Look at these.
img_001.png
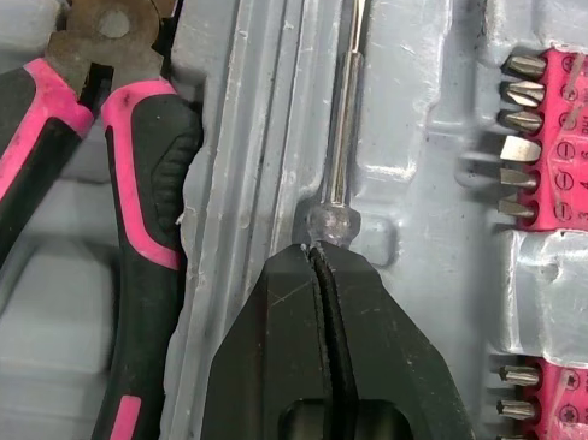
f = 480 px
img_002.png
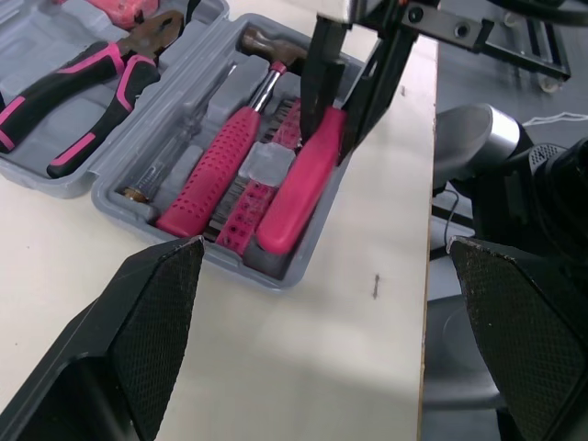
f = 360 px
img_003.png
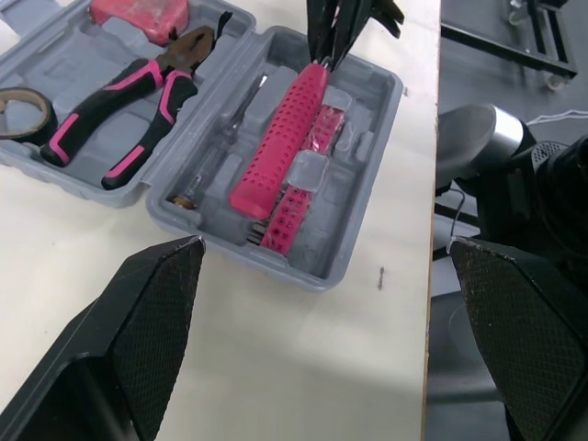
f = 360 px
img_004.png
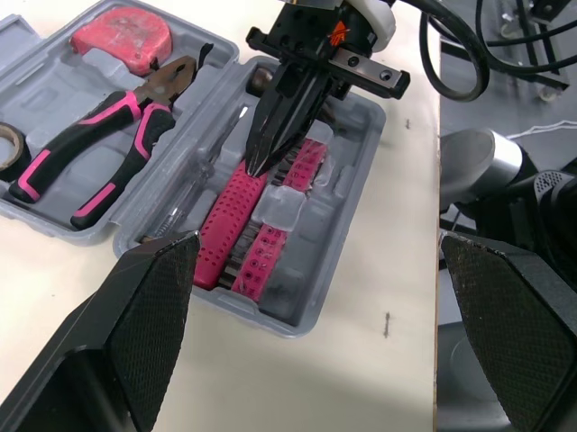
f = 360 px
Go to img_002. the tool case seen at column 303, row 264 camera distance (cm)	19.3
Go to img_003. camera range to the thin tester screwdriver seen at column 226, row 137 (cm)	23.4
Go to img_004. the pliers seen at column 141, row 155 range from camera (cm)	21.8
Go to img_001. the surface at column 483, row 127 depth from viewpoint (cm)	12.2
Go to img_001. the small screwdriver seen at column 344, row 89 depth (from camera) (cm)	11.7
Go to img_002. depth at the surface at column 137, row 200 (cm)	19.0
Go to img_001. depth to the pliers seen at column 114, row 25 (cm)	10.9
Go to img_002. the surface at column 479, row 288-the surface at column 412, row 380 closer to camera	surface at column 479, row 288
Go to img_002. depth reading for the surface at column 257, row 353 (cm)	18.2
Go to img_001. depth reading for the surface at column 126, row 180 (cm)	10.1
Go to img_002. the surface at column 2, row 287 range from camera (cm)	17.0
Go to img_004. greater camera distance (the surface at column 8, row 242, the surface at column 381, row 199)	surface at column 381, row 199
